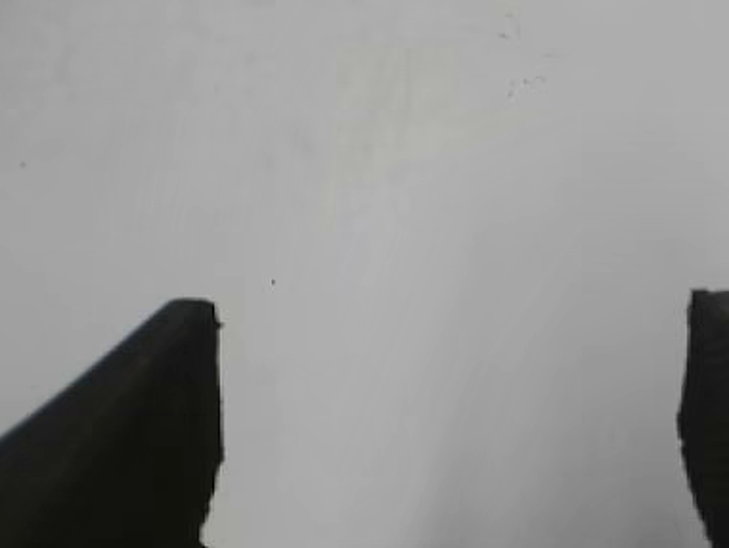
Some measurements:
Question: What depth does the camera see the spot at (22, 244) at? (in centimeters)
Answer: It's 42 centimeters away.

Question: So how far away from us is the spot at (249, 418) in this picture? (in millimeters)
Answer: About 368 millimeters from the camera.

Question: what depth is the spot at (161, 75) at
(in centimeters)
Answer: Around 46 centimeters.

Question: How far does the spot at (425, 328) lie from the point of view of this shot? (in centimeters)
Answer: About 38 centimeters from the camera.

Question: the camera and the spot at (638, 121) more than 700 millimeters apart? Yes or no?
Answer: no

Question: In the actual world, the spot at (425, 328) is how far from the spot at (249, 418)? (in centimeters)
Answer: ~7 centimeters

